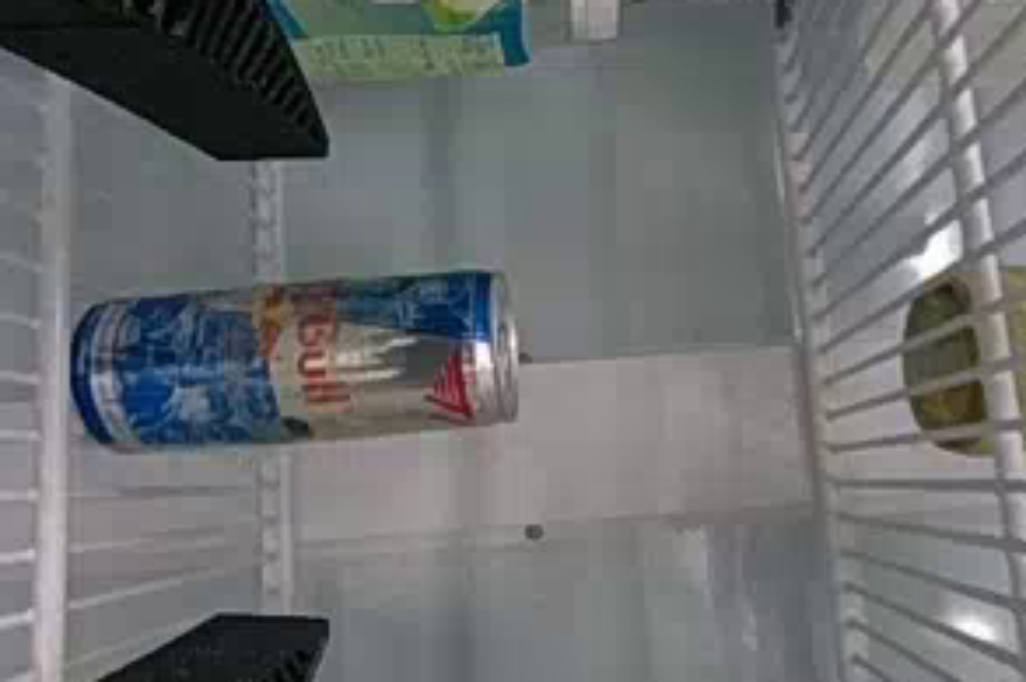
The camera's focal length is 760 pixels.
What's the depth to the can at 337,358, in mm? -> 230mm.
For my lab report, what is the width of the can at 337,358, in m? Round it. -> 0.05m.
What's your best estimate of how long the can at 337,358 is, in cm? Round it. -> 13cm.
